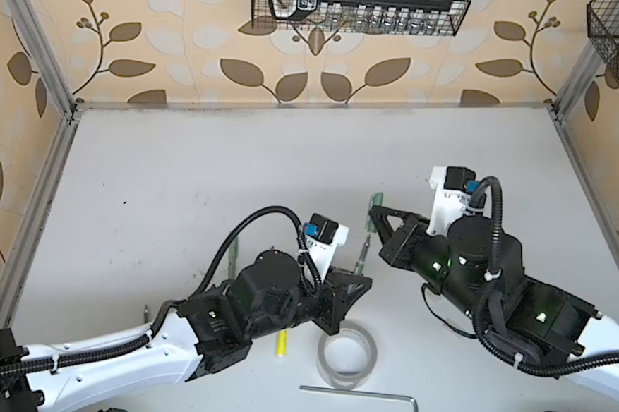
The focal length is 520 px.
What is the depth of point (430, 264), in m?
0.614
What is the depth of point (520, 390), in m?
0.821
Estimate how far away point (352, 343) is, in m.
0.871
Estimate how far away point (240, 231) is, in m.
0.733
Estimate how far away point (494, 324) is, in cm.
53.7
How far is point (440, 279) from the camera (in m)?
0.614
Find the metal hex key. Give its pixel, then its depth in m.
(365, 394), 0.827 m
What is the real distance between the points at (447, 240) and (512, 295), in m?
0.094
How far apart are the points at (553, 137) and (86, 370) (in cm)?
108.0
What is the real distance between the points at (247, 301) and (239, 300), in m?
0.019
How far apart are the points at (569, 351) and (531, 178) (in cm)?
66.3
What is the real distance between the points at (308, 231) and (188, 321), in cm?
18.2
